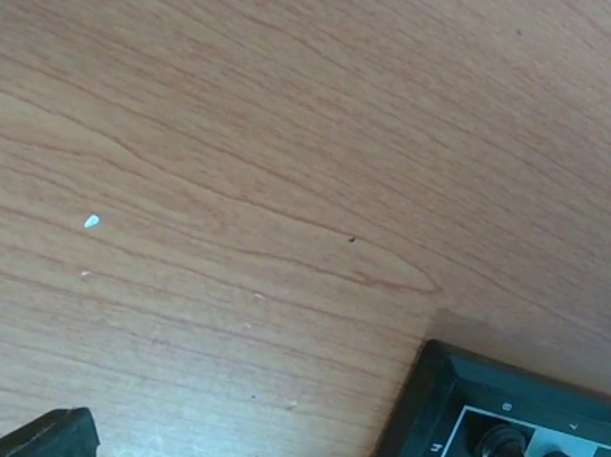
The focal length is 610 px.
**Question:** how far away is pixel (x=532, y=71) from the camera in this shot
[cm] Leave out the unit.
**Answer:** 19.2

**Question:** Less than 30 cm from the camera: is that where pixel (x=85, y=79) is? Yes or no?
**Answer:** yes

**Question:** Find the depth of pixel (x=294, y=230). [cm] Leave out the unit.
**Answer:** 18.4

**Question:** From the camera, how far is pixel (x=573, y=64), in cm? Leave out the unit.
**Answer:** 19.5

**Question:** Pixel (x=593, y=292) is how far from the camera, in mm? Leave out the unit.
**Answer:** 218

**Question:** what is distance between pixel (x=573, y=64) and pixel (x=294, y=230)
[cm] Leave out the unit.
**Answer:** 10.9

